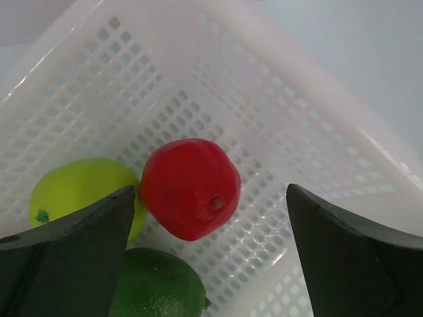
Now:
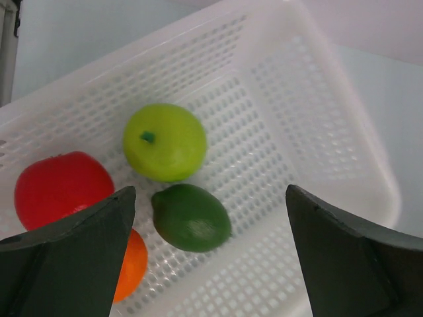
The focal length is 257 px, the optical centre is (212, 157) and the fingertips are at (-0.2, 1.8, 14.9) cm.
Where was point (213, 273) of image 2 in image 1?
out of view
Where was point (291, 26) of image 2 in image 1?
[179, 8]
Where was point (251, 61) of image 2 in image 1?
[185, 66]
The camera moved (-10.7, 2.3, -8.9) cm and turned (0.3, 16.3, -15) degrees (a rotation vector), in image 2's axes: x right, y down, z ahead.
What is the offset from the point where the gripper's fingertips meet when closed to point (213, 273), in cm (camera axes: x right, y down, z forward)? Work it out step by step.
Match in image 1: out of view, so can't triangulate
Estimated depth ≈ 29.1 cm
Right of the camera ≈ 0.1 cm
Down from the camera ≈ 13.3 cm
From the fingertips = (right, down, depth) − fingertips = (0.1, 13.3, 29.1) − (-0.2, 1.8, 14.9) = (0.3, 11.5, 14.2) cm
Would closing now pinch that exact spot? no
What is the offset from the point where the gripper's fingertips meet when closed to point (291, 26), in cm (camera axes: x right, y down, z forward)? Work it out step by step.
Match in image 1: (179, 8)
Lens distortion: small
Without the rotation = (179, 8) rotated by (-0.3, -16.3, 15) degrees = (144, -12)
Parallax in x = 144 − 291 = -147 px
Pixels from centre = 144 − 212 = -68 px
Depth = (focal length × move right − pixels from centre × move ahead) ÷ parallax = (257 × (-10.7) − (-68) × (-8.9)) ÷ (-147) = (-2749.9 − 605.2) ÷ (-147) = -3355.1 ÷ (-147) = 22.8 cm
Right of the camera = (x − centre x) × depth ÷ focal length = (291 − 212) × 22.8 ÷ 257 = 7.0 cm
Down from the camera = (y − centre y) × depth ÷ focal length = (26 − 157) × 22.8 ÷ 257 = -11.6 cm
From the fingertips = (right, down, depth) − fingertips = (7.0, -11.6, 22.8) − (-0.2, 1.8, 14.9) = (7.2, -13.4, 7.9) cm
Would closing now pinch that exact spot? no
